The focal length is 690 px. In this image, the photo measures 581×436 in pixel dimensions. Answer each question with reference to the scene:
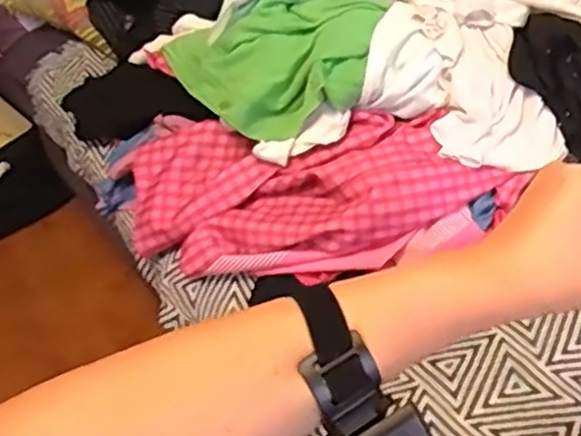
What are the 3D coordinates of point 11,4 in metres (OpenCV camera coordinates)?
(-0.531, -0.425, 1.465)

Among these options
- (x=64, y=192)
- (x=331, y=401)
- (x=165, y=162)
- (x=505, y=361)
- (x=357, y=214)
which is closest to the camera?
(x=331, y=401)

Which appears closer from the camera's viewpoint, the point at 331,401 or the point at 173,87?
the point at 331,401

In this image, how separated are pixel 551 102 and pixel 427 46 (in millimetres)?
197

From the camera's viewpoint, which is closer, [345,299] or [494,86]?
[345,299]

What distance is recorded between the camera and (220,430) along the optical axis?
0.345m

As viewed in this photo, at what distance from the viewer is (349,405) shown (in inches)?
14.87

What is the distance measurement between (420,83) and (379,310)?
62.0cm

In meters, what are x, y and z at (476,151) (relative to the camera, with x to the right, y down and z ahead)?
(0.259, -0.092, 0.922)

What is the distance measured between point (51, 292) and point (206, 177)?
2.740 feet

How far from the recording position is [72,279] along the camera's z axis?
173.3 cm

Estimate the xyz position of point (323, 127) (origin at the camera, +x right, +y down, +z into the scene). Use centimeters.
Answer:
(4.9, -12.5, 94.5)

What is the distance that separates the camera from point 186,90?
1086 mm

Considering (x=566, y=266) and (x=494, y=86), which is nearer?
(x=566, y=266)

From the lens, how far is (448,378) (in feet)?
2.624

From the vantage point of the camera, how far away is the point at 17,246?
1691 millimetres

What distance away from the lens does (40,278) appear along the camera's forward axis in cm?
171.5

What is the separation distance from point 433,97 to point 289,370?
2.186 feet

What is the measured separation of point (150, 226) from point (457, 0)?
1.800 ft

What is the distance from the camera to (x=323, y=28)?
969mm

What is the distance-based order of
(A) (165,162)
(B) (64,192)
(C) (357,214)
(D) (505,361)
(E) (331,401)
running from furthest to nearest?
(B) (64,192)
(A) (165,162)
(C) (357,214)
(D) (505,361)
(E) (331,401)

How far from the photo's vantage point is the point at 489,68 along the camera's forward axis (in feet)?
3.060

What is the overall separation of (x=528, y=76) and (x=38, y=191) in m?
1.142
